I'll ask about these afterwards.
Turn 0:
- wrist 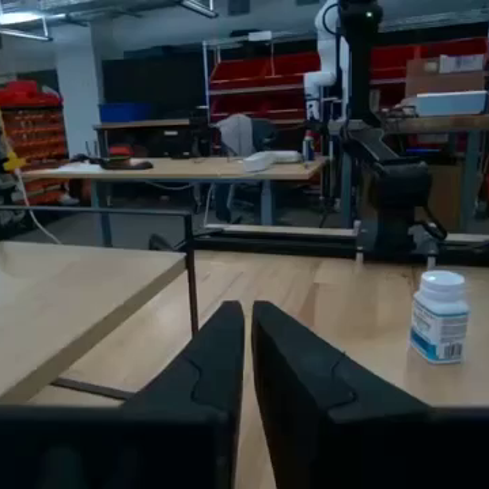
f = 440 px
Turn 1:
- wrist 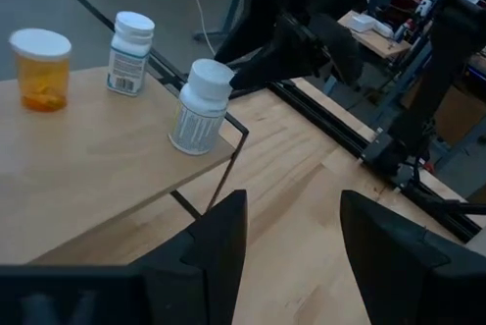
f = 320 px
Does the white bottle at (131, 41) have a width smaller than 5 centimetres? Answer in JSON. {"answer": true}
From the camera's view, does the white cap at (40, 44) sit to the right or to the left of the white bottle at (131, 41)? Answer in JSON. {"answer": "left"}
